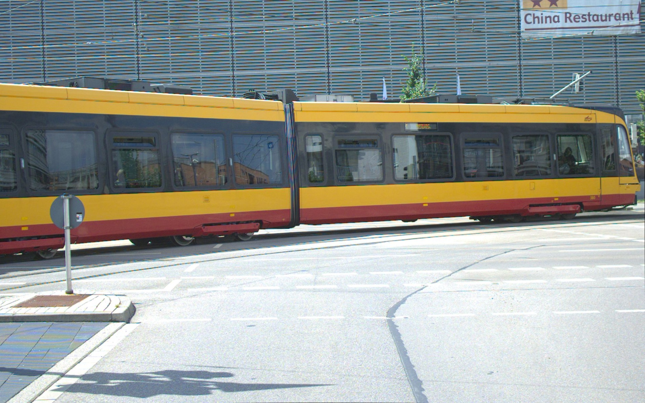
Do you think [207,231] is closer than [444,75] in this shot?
Yes

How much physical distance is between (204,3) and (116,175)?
43200mm

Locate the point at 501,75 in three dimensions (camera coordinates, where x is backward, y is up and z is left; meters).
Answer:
(-64.32, 6.78, -10.13)

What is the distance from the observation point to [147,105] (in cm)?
2388

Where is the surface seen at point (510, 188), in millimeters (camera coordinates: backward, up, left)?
(-31615, 241, -5217)

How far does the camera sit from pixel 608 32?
63898 millimetres

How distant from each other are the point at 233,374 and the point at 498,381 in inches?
79.1

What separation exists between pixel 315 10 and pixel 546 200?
34600mm

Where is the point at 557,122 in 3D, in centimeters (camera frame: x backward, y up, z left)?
(-3266, 212, -673)

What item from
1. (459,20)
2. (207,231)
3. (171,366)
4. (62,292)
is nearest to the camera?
(171,366)

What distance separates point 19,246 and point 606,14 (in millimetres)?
49111

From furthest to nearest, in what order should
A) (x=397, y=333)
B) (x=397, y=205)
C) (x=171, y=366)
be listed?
(x=397, y=205)
(x=397, y=333)
(x=171, y=366)

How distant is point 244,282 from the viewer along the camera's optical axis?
52.6 feet

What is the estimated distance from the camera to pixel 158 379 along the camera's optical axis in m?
8.57

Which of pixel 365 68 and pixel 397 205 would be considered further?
pixel 365 68

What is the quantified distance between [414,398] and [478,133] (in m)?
23.9

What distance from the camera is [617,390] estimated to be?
26.7 feet

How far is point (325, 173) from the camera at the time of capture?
93.1 ft

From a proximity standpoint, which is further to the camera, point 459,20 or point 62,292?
point 459,20

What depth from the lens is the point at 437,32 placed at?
6432cm

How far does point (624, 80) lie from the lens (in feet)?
210

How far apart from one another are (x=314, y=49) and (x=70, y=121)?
4339cm

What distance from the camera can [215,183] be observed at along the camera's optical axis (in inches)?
1005
